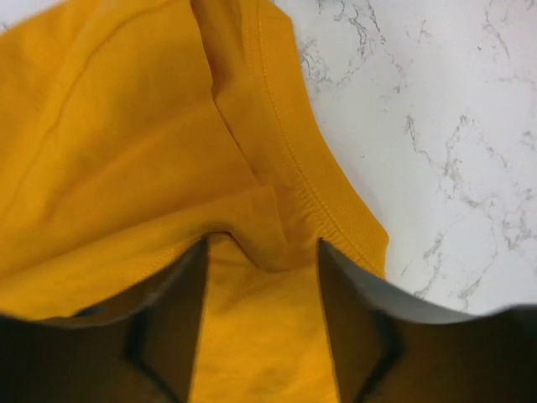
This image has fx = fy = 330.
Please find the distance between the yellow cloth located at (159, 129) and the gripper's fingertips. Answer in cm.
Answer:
8
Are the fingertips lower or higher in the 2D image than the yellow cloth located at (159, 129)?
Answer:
lower
